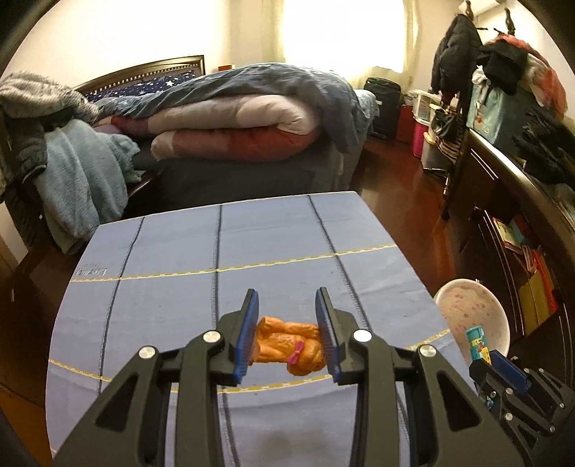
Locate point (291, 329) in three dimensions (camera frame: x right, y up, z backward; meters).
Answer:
(0.002, -0.049, -0.113)

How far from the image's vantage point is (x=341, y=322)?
8.9 cm

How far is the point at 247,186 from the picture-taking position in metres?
0.554

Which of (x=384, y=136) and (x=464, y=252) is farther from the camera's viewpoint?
(x=384, y=136)

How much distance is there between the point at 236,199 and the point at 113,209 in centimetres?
37.5

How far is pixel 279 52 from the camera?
2201 mm

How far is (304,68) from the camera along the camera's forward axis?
0.396m

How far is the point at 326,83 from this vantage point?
386 millimetres

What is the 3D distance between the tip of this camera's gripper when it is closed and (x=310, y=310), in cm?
12.4

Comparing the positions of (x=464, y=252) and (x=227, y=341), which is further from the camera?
(x=464, y=252)

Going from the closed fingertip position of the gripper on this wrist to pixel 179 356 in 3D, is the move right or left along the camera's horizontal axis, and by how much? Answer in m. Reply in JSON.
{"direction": "left", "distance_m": 0.042}

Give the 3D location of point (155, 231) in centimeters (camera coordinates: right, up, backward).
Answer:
(-23.6, 1.2, -34.2)

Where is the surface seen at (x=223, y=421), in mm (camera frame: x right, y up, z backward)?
(-61, -172, -147)

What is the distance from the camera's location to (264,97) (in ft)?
1.370

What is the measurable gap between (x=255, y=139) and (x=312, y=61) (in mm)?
2723

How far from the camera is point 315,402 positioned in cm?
16.5

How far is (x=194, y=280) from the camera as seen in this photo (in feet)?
0.890

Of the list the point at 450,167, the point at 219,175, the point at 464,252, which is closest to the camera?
the point at 219,175

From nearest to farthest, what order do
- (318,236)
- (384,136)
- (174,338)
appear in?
(174,338) → (318,236) → (384,136)

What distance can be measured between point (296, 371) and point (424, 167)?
2.155 meters

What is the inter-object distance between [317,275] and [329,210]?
0.480 ft

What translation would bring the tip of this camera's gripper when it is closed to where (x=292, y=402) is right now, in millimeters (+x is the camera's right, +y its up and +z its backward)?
(4, -120, -35)

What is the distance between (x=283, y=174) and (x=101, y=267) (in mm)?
436

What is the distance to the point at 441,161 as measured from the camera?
60.60 inches

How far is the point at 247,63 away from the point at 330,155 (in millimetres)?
3093

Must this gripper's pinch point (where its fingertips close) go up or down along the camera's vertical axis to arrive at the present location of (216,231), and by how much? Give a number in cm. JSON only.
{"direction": "up", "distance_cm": 4.6}

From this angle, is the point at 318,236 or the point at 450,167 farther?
the point at 450,167
